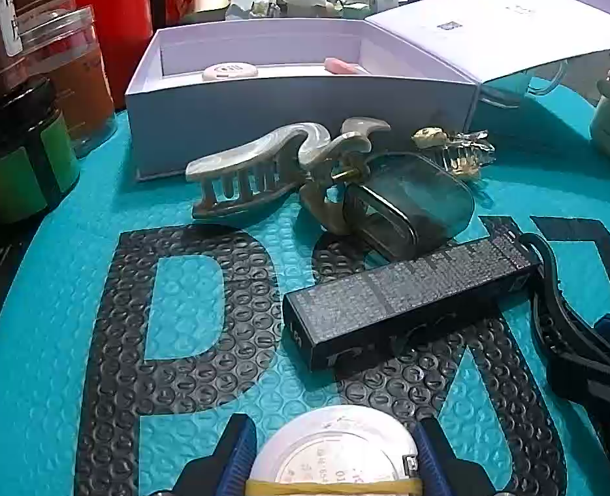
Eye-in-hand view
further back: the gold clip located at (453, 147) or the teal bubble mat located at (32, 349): the gold clip
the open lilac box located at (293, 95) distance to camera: 22.3 cm
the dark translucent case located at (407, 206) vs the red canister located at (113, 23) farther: the red canister
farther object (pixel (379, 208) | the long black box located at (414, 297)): pixel (379, 208)
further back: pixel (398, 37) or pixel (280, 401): pixel (398, 37)
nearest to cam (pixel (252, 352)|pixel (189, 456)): pixel (189, 456)
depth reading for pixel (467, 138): 23.8 cm
